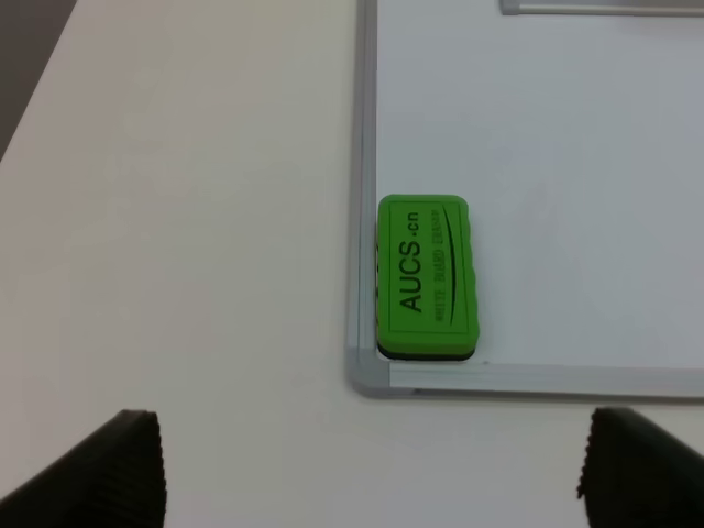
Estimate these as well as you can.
- Range to the eraser near (427, 276)? In cm, please.
- 39.7 cm or so.
- I'm trying to figure out if point (373, 461) or point (432, 216) is closer to the camera. Which?
- Point (373, 461), it seems.
- Tell me the distance between the camera and point (212, 70). In cm, please.
- Estimated at 52.8 cm.
- What's the camera's distance to point (34, 399)? In cm, please.
- 38.2 cm, roughly.
